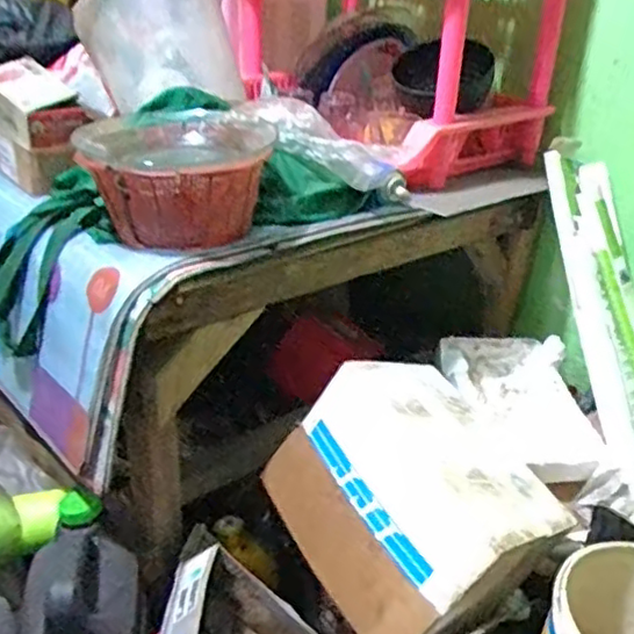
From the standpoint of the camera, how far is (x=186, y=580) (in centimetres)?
78.1

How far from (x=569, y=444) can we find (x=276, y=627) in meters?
0.488

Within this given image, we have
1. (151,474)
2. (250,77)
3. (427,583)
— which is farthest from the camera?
(250,77)

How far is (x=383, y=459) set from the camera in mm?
739

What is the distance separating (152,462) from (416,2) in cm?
86.8

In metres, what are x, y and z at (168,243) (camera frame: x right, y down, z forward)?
(-0.155, -0.078, 0.733)

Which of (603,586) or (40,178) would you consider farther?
(40,178)

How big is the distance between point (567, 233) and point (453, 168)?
0.193 metres

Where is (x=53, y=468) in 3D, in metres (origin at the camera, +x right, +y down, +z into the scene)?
(-0.387, 0.223, 1.036)

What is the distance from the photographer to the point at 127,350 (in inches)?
26.68

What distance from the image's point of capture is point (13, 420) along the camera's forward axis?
104.2cm

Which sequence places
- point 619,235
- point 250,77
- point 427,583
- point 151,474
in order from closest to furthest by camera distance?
point 427,583 → point 151,474 → point 619,235 → point 250,77

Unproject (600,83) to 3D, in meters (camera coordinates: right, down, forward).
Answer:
(0.420, -0.346, 0.993)

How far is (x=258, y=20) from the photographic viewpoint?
3.661ft

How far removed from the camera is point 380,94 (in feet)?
3.415

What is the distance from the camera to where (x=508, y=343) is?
1106 millimetres

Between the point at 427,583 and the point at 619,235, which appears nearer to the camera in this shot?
the point at 427,583

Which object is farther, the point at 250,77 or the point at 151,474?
the point at 250,77

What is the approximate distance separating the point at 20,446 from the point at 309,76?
70.5cm

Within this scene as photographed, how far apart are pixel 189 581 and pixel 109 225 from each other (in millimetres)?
408

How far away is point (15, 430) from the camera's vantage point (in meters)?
0.998

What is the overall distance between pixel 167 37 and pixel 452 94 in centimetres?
45.6

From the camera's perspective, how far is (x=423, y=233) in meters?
0.893
